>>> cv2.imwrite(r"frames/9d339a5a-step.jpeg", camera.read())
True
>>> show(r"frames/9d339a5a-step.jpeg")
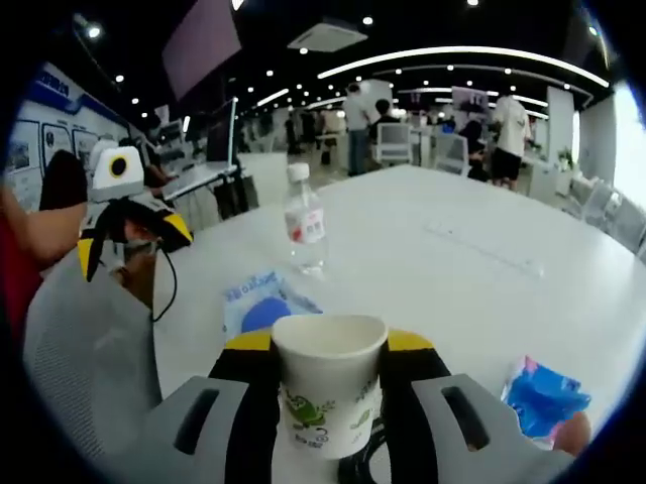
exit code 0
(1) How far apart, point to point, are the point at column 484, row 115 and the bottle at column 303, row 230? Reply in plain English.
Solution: ~3.30 metres
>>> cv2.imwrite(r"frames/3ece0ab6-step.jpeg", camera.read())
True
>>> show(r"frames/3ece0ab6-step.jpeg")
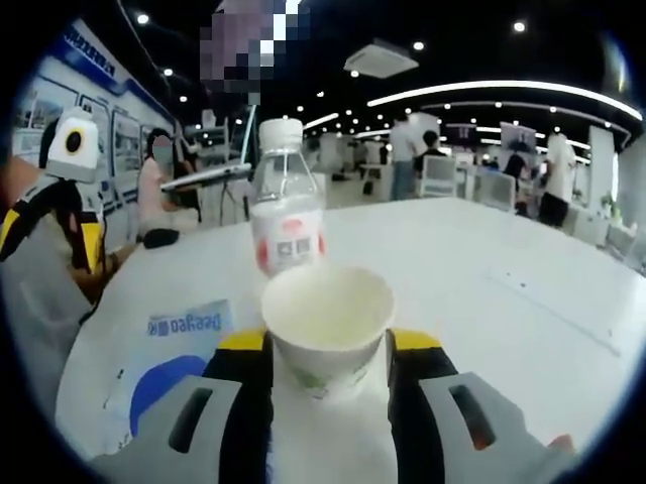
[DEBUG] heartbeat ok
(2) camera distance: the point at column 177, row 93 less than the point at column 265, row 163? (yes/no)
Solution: No.
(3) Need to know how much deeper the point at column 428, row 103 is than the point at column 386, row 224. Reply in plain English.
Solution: 3.47 metres behind.
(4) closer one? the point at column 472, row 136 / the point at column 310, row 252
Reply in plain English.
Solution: The point at column 310, row 252 is nearer.
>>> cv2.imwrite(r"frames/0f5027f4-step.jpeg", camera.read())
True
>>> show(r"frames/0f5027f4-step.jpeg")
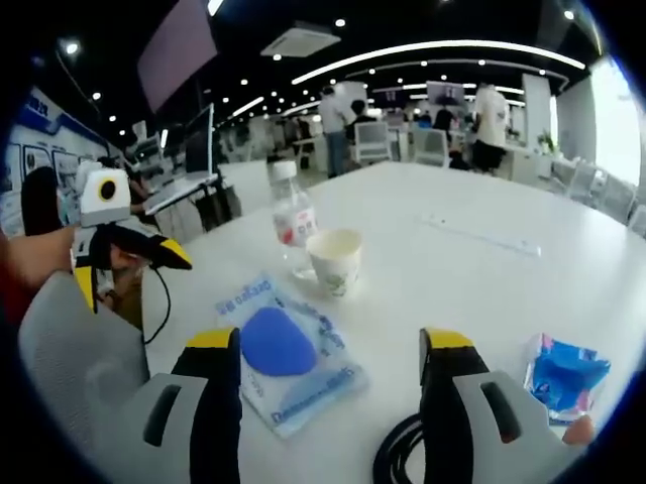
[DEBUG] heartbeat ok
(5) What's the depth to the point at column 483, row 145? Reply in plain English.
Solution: 1.78 metres.
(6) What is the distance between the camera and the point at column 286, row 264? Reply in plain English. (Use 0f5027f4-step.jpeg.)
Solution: 0.37 metres or so.
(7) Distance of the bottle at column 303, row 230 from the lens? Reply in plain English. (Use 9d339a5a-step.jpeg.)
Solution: It's roughly 0.31 metres from the lens.
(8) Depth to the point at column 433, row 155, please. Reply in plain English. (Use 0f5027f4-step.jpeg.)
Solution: Roughly 2.11 metres from the viewpoint.
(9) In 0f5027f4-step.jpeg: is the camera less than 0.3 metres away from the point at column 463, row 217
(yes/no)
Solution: No.
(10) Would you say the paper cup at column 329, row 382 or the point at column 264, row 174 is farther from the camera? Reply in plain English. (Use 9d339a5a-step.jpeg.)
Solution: The point at column 264, row 174 is the farther one.
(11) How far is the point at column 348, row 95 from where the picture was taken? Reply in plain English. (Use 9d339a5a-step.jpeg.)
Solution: 3.01 metres from the camera.
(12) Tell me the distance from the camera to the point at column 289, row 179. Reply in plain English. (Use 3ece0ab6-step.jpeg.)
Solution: About 0.14 metres.
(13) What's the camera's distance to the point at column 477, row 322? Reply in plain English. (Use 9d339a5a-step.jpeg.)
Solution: The point at column 477, row 322 sits about 0.22 metres away.
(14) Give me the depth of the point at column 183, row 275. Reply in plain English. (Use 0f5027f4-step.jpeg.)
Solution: It's 0.38 metres away.
